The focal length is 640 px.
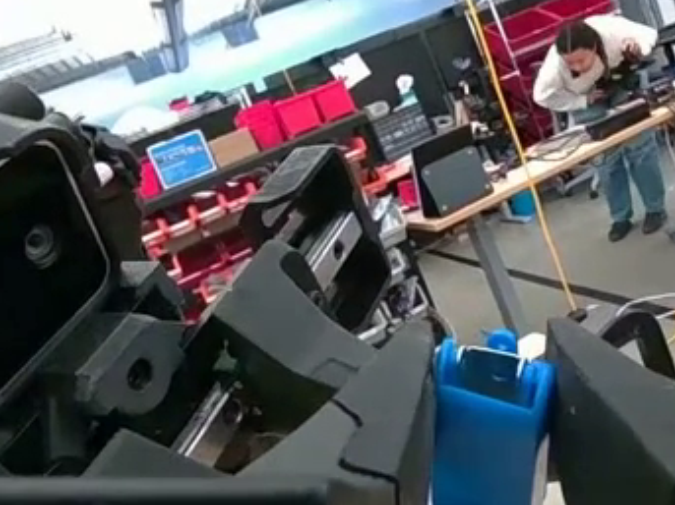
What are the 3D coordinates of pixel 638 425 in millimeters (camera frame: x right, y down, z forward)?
(33, 19, 66)

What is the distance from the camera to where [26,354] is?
0.485ft

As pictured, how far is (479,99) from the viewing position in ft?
15.38

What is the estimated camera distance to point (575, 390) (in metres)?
0.08

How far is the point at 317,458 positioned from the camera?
0.06 metres

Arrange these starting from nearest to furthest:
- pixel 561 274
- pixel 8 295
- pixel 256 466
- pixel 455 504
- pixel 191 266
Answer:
pixel 256 466 → pixel 455 504 → pixel 8 295 → pixel 191 266 → pixel 561 274

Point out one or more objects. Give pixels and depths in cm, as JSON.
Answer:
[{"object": "small blue stapler", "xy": [492, 431], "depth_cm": 9.6}]

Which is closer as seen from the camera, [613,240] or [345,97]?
[345,97]

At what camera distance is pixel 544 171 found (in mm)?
2247

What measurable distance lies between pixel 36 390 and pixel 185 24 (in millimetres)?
5000

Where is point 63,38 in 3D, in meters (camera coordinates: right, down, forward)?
(-1.829, -1.457, 4.558)

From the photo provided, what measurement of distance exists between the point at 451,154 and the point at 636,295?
1.18 m

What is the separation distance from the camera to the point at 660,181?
10.718ft

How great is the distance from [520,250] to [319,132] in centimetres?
217.9

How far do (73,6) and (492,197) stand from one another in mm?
3374

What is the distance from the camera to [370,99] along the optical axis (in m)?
4.91

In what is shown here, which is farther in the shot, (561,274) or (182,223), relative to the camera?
(561,274)

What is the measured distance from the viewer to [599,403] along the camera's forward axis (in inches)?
2.94
